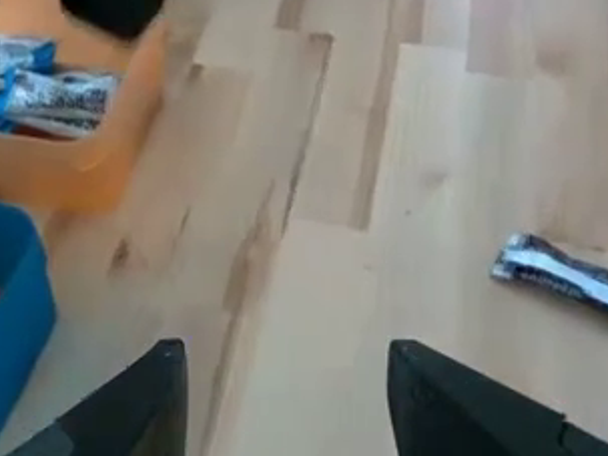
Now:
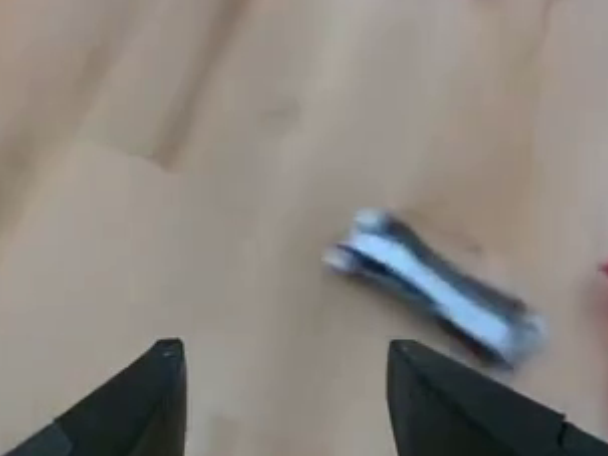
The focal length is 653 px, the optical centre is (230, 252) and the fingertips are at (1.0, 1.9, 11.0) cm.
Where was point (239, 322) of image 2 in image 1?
[439, 323]
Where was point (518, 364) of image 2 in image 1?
out of view
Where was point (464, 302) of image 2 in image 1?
[601, 285]
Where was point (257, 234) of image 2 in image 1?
[437, 262]
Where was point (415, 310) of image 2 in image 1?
[566, 296]
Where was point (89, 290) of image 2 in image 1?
[329, 318]
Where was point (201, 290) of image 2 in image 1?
[407, 306]
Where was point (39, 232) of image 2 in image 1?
[286, 286]
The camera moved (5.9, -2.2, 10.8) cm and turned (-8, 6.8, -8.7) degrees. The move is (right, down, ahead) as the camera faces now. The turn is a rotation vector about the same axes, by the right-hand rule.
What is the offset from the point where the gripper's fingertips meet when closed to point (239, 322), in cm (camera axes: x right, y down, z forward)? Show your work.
In image 1: (439, 323)
Lens distortion: small
With the camera's turn undone = (439, 323) rotated by (8, -6.8, 8.7) degrees = (349, 255)
Shift in x = 349 - 239 = 110 px
Pixels from centre = 349 - 230 = 119 px
Depth = (focal length * move right - pixels from centre * move ahead) / shift = (653 * 5.9 - 119 * 10.8) / 110 = (3852.7 - 1285.2) / 110 = 2567.5 / 110 = 23.3 cm
Right of the camera = (x - centre x) * depth / focal length = (239 - 230) * 23.3 / 653 = 0.3 cm
Down from the camera = (y - centre y) * depth / focal length = (322 - 252) * 23.3 / 653 = 2.5 cm
Offset = (right, down, depth) - fingertips = (0.3, 2.5, 23.3) - (1.0, 1.9, 11.0) = (-0.7, 0.6, 12.3) cm
Between the fingers? no
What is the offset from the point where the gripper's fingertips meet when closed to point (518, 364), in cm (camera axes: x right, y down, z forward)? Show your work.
In image 1: out of view, so can't triangulate
Depth by eye ~ 22.9 cm
Right of the camera = (x - centre x) * depth / focal length = (518 - 230) * 22.9 / 653 = 10.1 cm
Down from the camera = (y - centre y) * depth / focal length = (364 - 252) * 22.9 / 653 = 3.9 cm
Offset = (right, down, depth) - fingertips = (10.1, 3.9, 22.9) - (1.0, 1.9, 11.0) = (9.1, 2.0, 11.9) cm
Between the fingers? no
